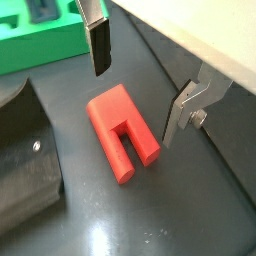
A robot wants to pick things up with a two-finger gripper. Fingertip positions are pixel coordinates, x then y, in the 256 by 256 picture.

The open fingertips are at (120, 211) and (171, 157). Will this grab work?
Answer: No

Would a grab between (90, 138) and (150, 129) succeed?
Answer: Yes

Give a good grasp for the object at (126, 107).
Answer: [[93, 150], [144, 117]]

